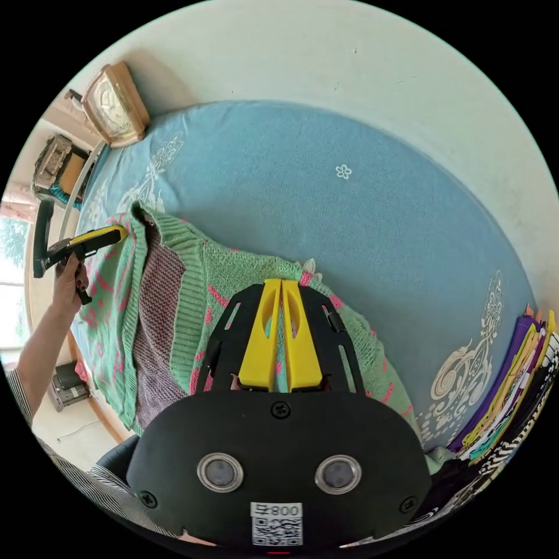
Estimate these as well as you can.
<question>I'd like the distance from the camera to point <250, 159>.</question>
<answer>Its depth is about 19.2 cm.</answer>
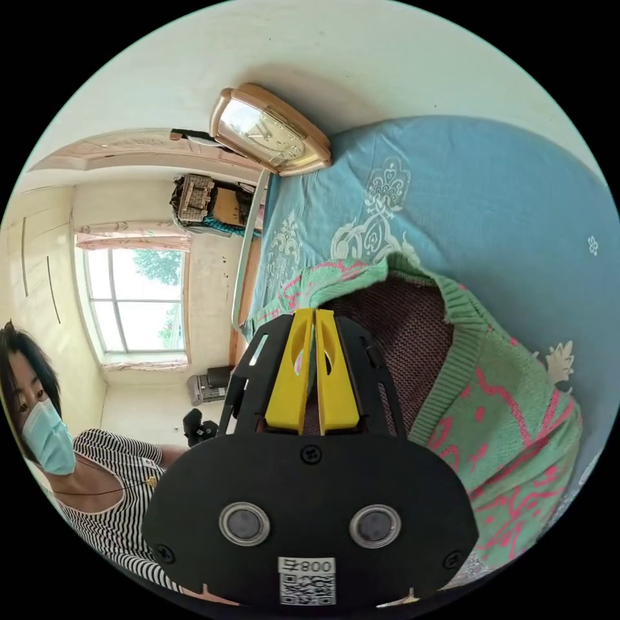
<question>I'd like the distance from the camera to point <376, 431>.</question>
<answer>Its depth is about 5.6 cm.</answer>
